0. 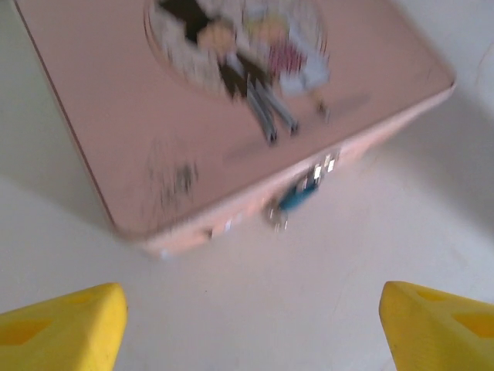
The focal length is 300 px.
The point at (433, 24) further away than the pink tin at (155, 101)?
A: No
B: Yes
B
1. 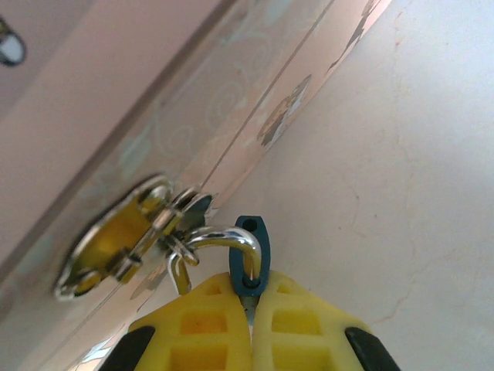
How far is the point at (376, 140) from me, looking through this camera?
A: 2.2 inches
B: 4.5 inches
B
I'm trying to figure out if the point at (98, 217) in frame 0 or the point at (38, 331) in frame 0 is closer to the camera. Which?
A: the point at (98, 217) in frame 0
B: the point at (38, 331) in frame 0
B
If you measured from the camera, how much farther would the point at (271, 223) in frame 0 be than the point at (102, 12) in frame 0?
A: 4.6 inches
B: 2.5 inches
B
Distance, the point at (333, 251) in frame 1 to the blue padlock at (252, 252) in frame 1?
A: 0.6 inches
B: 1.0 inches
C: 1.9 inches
C
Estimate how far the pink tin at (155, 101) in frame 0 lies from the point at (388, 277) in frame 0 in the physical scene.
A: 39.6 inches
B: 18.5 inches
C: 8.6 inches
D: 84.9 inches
C
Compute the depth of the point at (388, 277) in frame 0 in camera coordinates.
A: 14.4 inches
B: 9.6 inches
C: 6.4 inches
B
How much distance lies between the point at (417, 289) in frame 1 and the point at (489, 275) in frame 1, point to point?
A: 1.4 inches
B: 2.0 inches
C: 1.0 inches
C
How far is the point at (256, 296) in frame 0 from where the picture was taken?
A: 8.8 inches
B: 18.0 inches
A
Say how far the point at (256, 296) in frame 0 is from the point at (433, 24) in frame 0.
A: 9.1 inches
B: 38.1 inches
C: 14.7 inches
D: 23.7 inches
C
